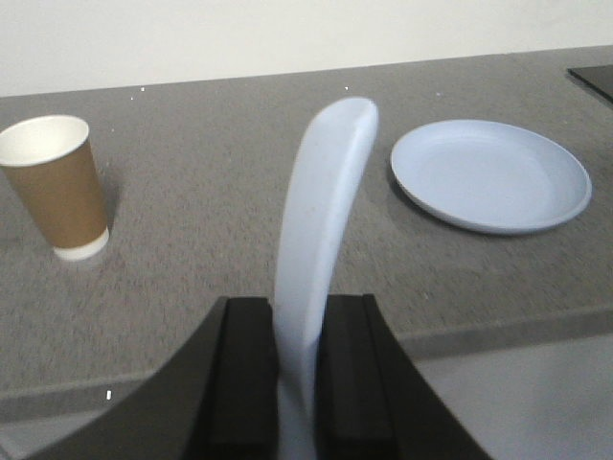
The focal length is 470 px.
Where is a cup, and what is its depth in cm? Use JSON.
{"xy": [48, 167], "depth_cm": 41.3}
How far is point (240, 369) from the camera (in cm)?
9.0
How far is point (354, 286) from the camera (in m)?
0.464
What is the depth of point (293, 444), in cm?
9.9
